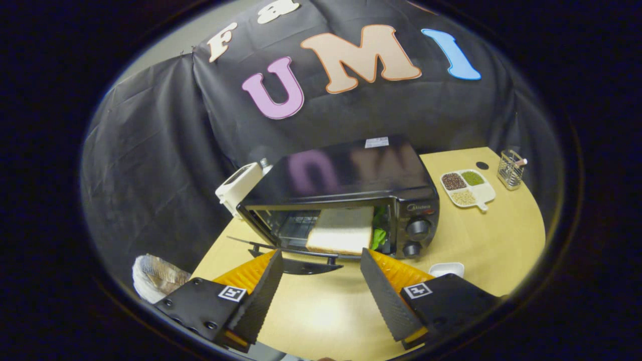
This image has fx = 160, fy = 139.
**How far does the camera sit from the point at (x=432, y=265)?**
About 23.6 cm.

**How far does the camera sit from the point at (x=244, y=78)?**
About 54.2 cm.

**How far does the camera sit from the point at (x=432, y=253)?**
About 25.7 cm.

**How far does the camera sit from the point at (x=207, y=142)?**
About 72.5 cm.

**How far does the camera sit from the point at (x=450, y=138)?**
About 49.0 cm.

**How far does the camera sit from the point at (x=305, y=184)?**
About 27.4 cm.

